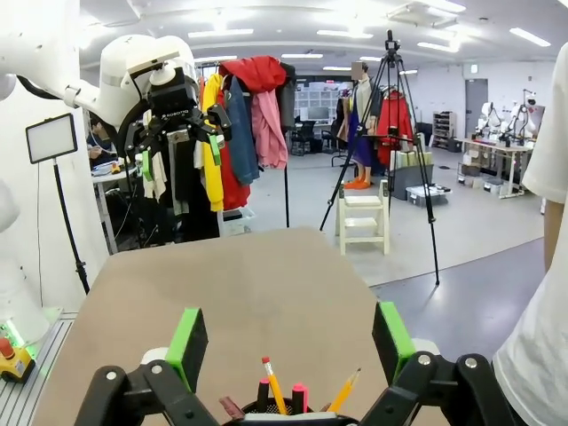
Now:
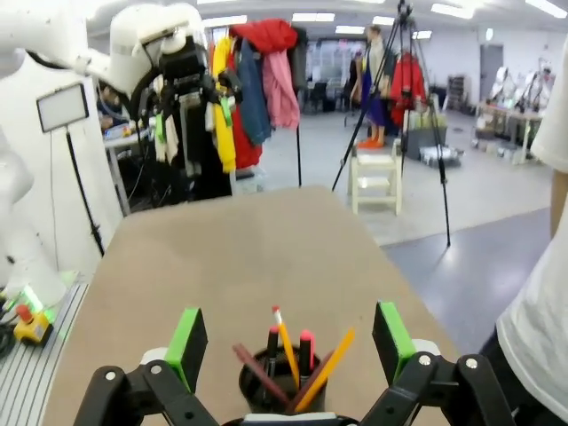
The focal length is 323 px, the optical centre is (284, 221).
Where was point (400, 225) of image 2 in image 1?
[389, 265]
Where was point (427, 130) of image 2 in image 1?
[413, 169]
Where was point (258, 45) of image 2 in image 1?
[248, 84]
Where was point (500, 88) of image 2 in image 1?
[486, 122]
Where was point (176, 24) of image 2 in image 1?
[165, 55]
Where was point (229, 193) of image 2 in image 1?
[217, 235]
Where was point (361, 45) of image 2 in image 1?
[348, 85]
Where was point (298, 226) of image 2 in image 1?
[287, 268]
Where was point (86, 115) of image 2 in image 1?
[75, 148]
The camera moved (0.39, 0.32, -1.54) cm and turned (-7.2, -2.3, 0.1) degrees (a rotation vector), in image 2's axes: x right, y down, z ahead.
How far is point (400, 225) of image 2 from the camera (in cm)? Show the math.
Same point in image 1: (389, 265)
Lens distortion: small
Corrected for the turn = (389, 265) rotated by (7.2, 2.3, -0.1) degrees = (403, 224)
Disparity in x = 403 - 400 = 3 px, too small to triangulate
Depth by eye ~ 253.6 cm
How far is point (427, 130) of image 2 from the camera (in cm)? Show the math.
Same point in image 1: (413, 169)
Lens distortion: too large to triangulate
Depth by eye ~ 382.6 cm
